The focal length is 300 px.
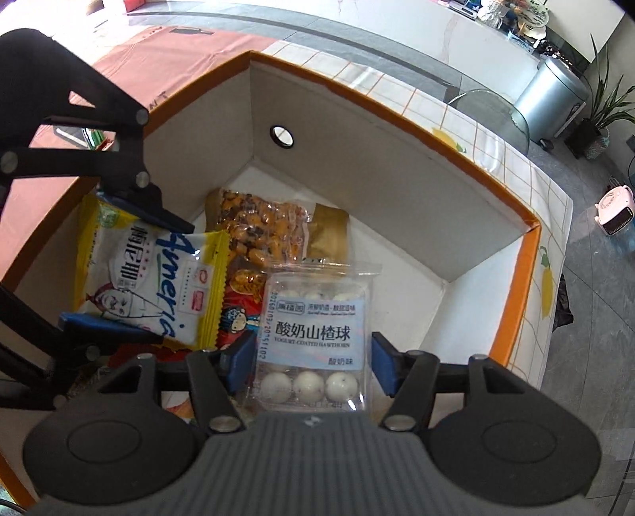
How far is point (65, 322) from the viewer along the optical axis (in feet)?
0.281

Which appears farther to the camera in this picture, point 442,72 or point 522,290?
point 442,72

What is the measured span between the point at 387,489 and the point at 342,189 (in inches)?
8.37

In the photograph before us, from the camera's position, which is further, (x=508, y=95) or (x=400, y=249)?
(x=508, y=95)

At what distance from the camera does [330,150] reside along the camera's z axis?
19.8cm

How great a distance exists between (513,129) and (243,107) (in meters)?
1.396

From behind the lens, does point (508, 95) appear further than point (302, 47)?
Yes

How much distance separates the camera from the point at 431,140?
0.476ft

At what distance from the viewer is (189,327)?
5.96 inches

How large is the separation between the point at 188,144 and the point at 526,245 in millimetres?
219

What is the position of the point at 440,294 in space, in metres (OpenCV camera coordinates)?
(0.107, 0.023, 0.235)

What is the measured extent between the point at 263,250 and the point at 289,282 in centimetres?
4.9

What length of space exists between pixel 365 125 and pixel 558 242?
1.142ft

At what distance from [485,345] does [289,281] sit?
4.25 inches

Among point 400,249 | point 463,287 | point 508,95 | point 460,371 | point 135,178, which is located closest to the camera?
point 460,371

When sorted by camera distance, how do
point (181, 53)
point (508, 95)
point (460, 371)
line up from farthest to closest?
point (508, 95) > point (181, 53) > point (460, 371)

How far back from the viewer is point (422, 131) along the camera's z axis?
0.475 feet

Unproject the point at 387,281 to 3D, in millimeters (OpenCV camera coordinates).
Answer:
(59, 12, 235)

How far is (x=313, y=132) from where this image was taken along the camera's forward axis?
19.3 cm

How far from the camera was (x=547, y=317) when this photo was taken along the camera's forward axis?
27.4cm

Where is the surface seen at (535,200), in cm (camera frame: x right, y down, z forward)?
(29.3, -8.7, 30.3)

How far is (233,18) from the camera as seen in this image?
1121 millimetres

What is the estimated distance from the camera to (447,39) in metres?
1.020
